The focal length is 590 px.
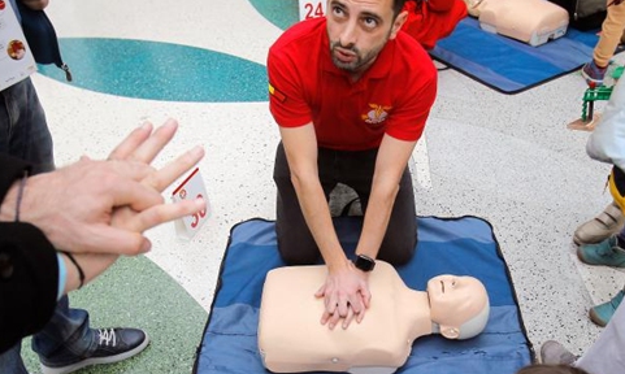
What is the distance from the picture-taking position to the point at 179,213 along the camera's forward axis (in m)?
0.84

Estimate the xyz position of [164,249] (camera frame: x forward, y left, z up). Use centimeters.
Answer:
(206, 52, -22)

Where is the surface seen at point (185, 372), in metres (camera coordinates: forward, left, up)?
(1.66, 0.36, -0.53)

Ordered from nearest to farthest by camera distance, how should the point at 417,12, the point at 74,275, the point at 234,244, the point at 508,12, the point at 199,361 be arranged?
the point at 74,275 → the point at 199,361 → the point at 234,244 → the point at 417,12 → the point at 508,12

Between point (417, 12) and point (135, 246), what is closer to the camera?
point (135, 246)

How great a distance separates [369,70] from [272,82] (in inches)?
10.2

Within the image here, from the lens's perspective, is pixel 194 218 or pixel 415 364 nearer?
pixel 415 364

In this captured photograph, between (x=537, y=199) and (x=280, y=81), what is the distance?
124 centimetres

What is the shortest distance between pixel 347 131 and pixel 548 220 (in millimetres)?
918

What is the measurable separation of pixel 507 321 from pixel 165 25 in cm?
284

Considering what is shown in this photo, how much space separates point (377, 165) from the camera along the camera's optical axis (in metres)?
1.63

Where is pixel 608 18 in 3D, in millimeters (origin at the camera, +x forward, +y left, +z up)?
(2694, -1375, 780)

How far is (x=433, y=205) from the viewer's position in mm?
2228

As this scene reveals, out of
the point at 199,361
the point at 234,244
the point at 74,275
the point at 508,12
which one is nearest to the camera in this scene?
the point at 74,275

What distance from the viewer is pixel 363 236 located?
1650 millimetres

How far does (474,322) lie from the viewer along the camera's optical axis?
1.57 m

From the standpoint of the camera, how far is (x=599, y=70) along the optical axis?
2825 millimetres

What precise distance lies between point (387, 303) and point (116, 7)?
316 cm

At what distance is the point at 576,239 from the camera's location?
6.62 feet

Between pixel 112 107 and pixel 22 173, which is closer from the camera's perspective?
pixel 22 173

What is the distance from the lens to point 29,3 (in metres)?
1.36

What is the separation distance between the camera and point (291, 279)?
5.38ft

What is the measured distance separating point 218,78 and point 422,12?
1.09m
